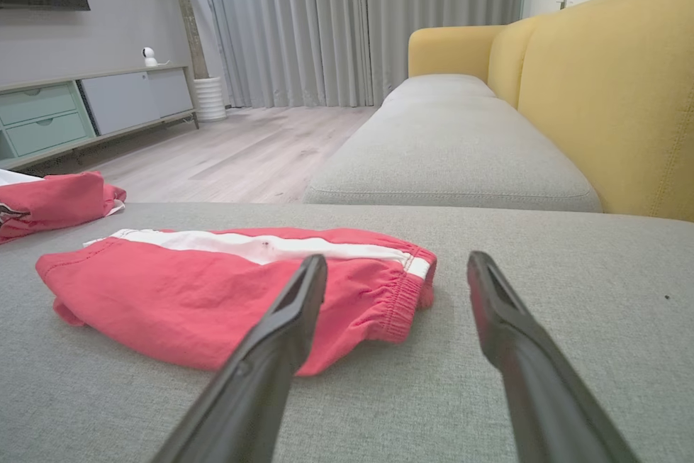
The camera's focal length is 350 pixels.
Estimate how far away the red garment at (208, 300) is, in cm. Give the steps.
Actual size ≈ 28.1 cm
Edge pixels: (55, 299), (432, 303)
Size in the image = sqrt((432 - 55)^2 + (303 - 299)^2) = 377 px
Depth = focal length * actual size / size in the image = 350 * 28.1 / 377 = 26.1 cm
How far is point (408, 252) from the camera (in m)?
0.255
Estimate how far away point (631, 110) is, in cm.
58.0
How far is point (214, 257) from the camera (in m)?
0.268
